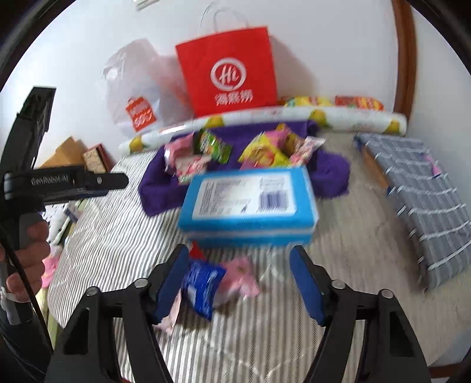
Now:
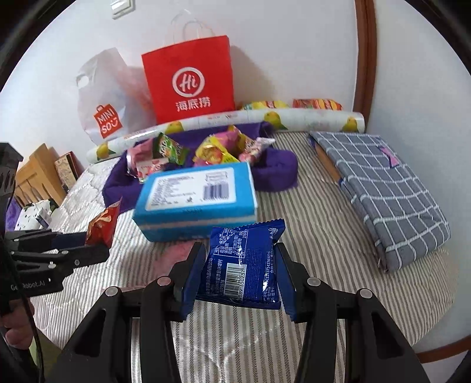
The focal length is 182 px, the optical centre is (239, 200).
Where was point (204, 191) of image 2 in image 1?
[260, 200]
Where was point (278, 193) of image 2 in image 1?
[329, 200]
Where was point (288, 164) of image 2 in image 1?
[340, 171]
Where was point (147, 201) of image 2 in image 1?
[195, 208]
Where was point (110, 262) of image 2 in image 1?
[148, 267]
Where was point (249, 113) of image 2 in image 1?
[295, 110]
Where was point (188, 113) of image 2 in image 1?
[229, 108]
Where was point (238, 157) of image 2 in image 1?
[289, 159]
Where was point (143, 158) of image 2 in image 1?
[183, 154]
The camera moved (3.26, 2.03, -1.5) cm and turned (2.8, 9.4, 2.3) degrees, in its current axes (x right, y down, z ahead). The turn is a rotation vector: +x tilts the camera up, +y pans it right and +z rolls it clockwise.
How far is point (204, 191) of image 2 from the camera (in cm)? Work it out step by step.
In image 1: (260, 200)
Lens distortion: small
Corrected for the turn = (260, 200) rotated by (-2.8, -9.4, -2.3) degrees = (230, 209)
Parallax in x = 230 - 204 = 26 px
Pixels from centre = 230 - 239 = -9 px
Depth = (focal length · move right - pixels from centre · move ahead) / parallax = (182 · 3.26 - (-9) · (-1.5)) / 26 = (593.32 - 13.5) / 26 = 579.82 / 26 = 22.3 cm
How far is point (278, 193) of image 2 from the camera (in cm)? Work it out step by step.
In image 1: (329, 200)
Lens distortion: too large to triangulate
Depth ≈ 29.3 cm
